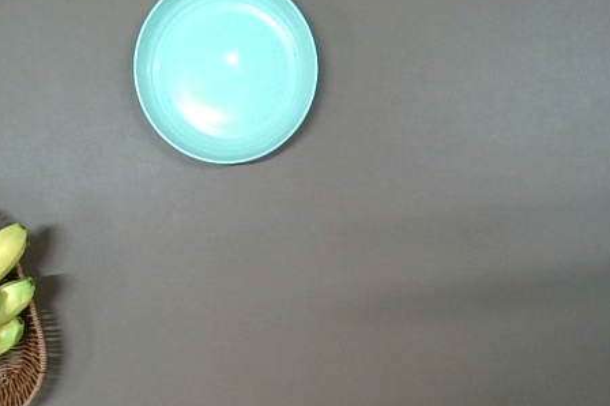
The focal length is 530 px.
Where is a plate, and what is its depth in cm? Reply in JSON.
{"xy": [226, 64], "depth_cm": 58.3}
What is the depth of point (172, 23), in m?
0.572
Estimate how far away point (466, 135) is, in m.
0.597
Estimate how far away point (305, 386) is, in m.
0.648
